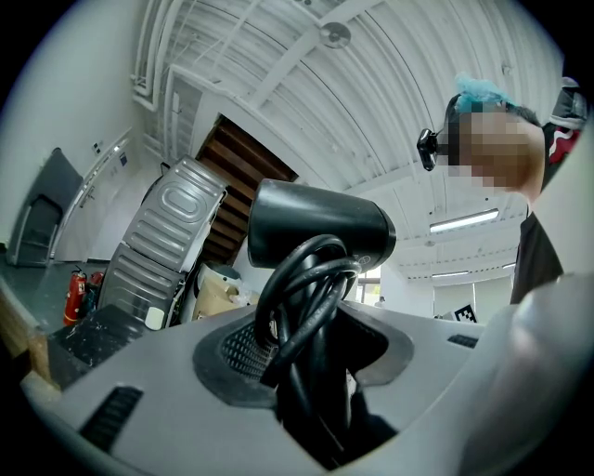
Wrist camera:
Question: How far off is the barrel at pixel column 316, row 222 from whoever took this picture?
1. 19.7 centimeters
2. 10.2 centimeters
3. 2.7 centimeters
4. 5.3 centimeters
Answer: 2. 10.2 centimeters

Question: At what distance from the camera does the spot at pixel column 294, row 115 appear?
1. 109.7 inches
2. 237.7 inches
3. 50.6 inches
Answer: 3. 50.6 inches

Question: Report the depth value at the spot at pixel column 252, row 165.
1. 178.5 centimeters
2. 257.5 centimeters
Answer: 1. 178.5 centimeters

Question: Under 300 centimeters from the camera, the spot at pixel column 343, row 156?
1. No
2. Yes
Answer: 2. Yes

